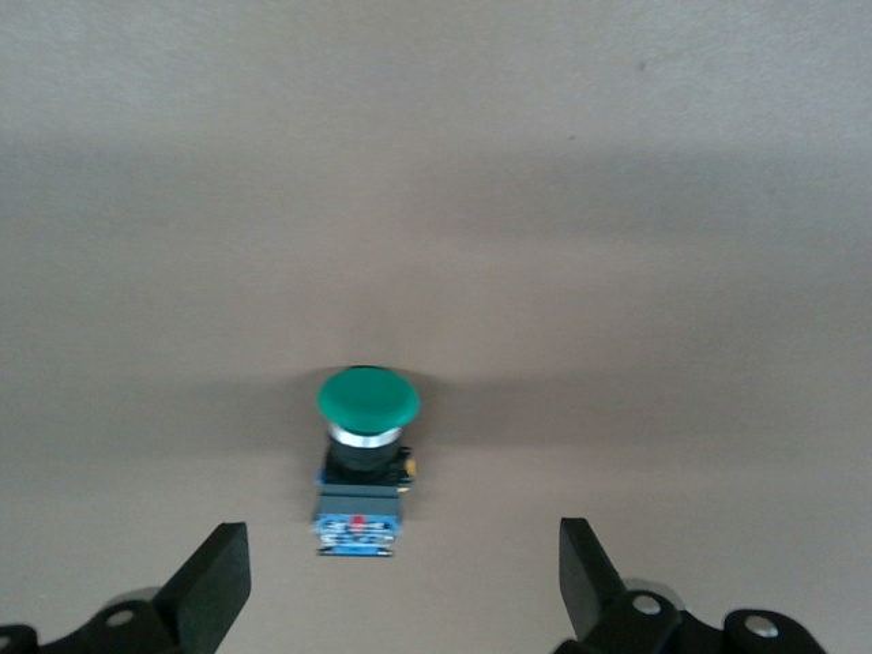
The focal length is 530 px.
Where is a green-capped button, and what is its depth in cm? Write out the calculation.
Location: (368, 401)
Endpoints: (318, 400), (418, 400)
Size in pixels = 418 − 318 = 100 px
True size ≈ 3.9 cm
Distance from the camera = focal length × true size ÷ size in pixels = 530 × 3.9 ÷ 100 = 20.7 cm
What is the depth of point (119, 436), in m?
0.223
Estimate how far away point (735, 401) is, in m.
0.245
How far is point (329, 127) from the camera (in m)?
0.183
